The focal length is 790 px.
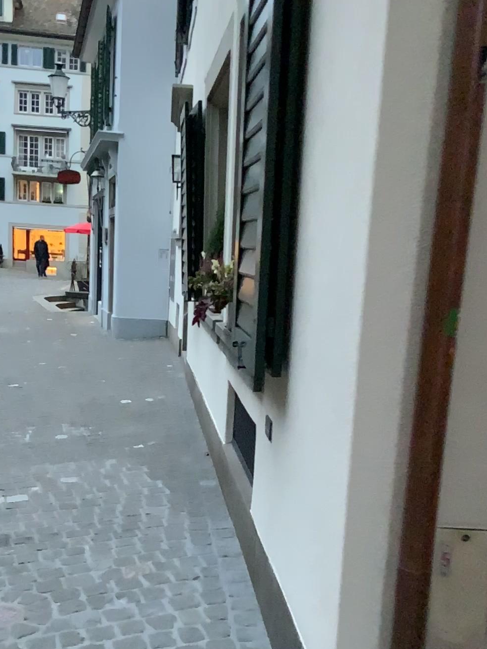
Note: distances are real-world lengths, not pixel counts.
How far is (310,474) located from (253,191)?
3.05ft

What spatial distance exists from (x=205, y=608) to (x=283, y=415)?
2.69 feet

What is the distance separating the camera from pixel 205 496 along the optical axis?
3931 mm

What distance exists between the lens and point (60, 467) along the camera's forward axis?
172 inches

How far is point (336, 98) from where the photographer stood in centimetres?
206

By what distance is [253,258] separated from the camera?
2481mm

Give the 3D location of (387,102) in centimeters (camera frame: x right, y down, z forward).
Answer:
(29, -44, 159)

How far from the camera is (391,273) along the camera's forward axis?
1.62 meters

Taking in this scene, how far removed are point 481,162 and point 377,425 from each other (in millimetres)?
582

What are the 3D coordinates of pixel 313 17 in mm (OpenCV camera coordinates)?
(192, -835, 2200)

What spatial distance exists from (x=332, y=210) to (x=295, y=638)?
3.73 ft

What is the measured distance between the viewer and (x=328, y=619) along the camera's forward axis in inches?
73.2

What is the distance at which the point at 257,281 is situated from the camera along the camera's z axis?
243 cm

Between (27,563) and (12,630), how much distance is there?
56cm

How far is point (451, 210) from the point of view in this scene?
155 centimetres

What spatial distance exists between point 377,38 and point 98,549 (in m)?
2.40

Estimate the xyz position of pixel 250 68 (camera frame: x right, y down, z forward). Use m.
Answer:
(0.02, -0.77, 2.44)

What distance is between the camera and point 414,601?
5.46 feet
